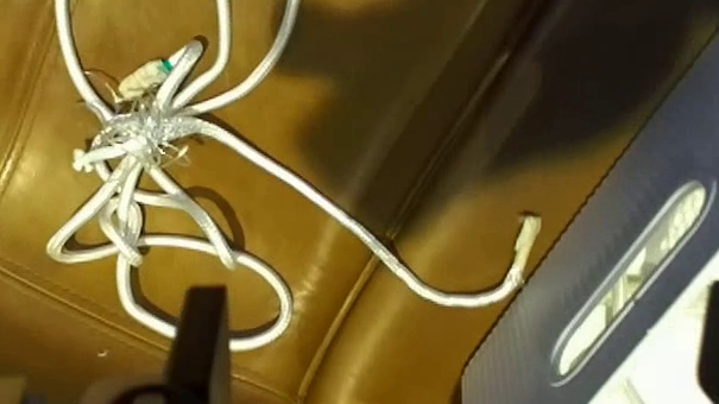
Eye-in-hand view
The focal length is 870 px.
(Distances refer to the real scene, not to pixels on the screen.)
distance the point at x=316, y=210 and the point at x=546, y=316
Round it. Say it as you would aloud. Thirteen centimetres
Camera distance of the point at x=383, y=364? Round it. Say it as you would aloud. Fifty centimetres
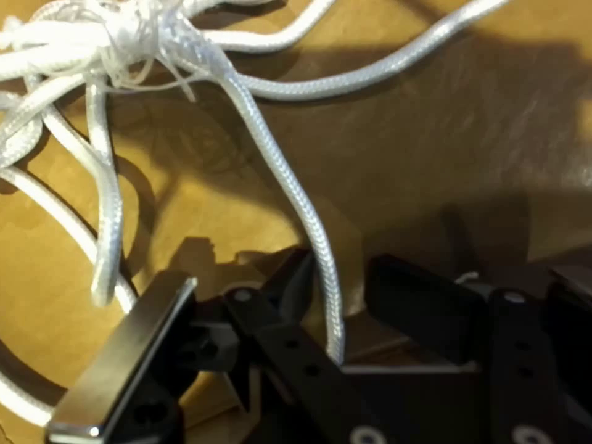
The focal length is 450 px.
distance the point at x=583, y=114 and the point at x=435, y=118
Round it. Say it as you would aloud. Five centimetres
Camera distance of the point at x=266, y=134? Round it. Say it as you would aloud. Fifteen centimetres
